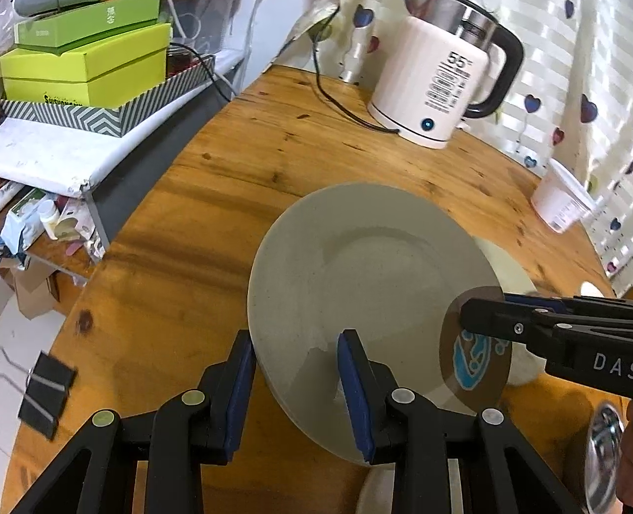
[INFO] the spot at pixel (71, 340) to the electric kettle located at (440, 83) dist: 472 mm
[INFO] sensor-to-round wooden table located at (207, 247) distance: 208 mm
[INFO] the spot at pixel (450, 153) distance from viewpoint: 434 mm
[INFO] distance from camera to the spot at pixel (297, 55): 502 mm
